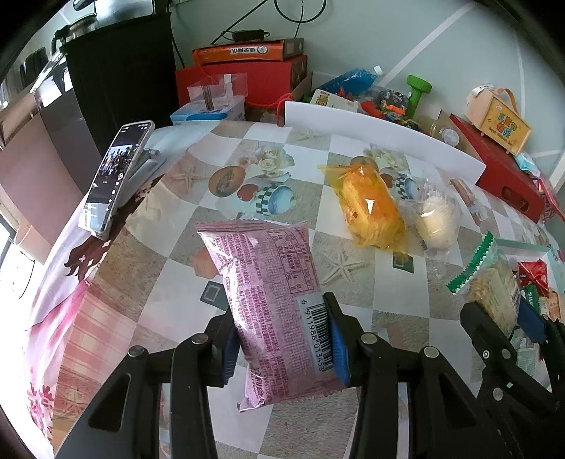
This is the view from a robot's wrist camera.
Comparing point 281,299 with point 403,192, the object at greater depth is point 403,192.
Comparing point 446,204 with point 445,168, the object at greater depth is point 445,168.
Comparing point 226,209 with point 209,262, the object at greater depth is point 226,209.
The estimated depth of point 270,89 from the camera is 38.6 centimetres.
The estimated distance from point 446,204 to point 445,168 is 20.2 centimetres.
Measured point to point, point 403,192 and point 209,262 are 23.8 centimetres apart.
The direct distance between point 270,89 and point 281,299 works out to 46.7 centimetres.
